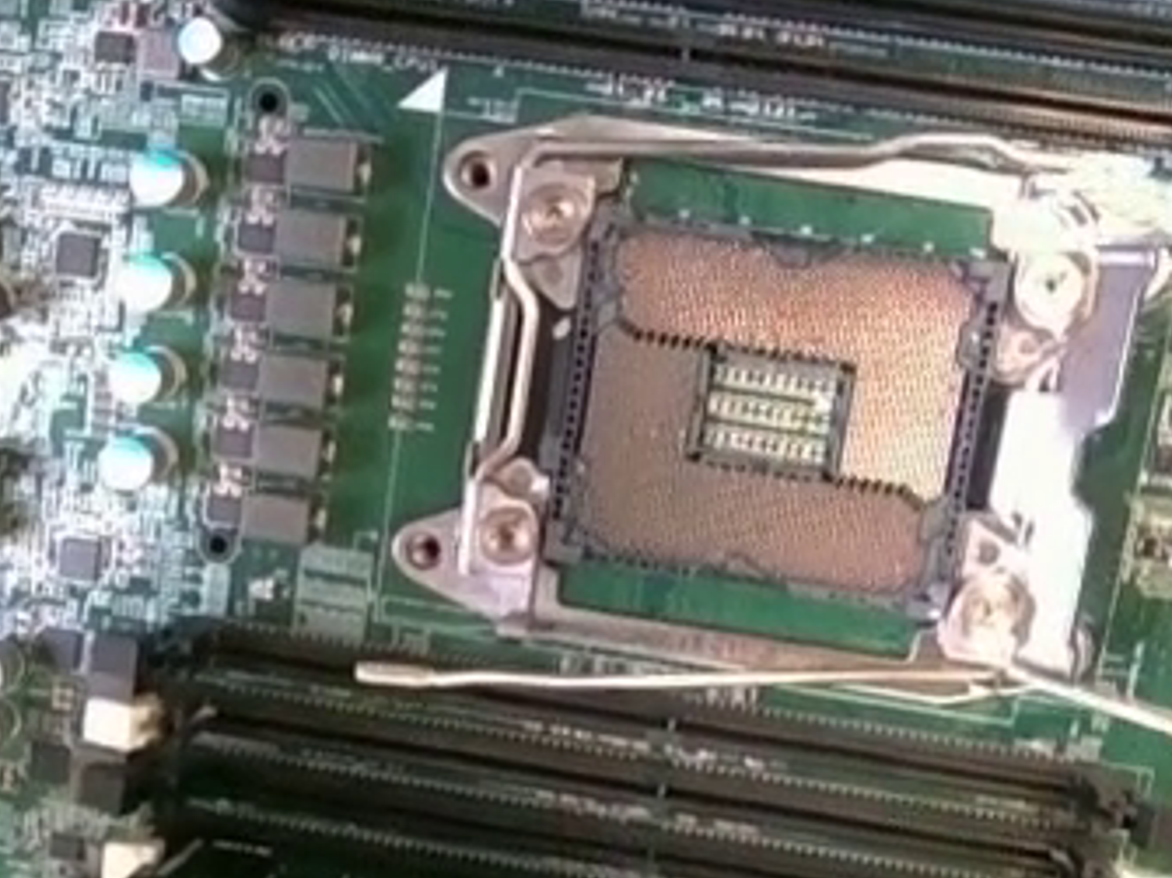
**What's the camera depth reading for the open processor socket (cm)?**
It's roughly 20.0 cm from the lens.

**how wide the open processor socket is (cm)?**
Somewhere near 8.4 cm.

